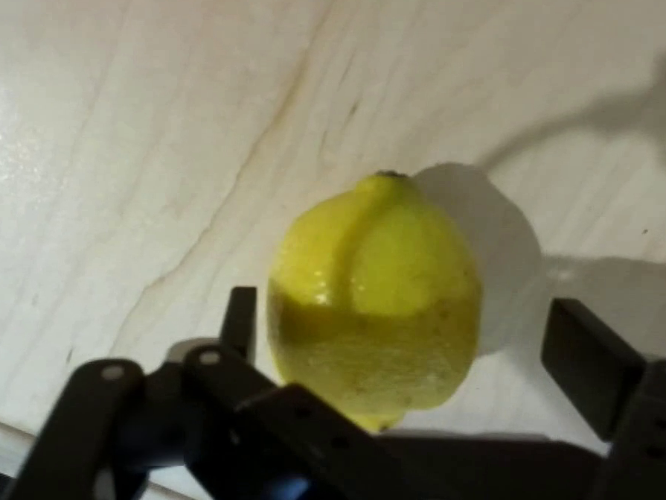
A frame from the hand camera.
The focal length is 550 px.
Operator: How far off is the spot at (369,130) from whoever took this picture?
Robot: Around 194 millimeters.
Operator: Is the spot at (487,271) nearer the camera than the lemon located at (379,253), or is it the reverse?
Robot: It's the lemon located at (379,253).
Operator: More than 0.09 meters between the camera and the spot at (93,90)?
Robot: Yes.
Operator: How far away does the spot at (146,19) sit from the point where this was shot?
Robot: Its depth is about 176 millimeters.
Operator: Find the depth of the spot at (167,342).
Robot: Close to 206 millimeters.
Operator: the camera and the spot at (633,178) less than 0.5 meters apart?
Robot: Yes.
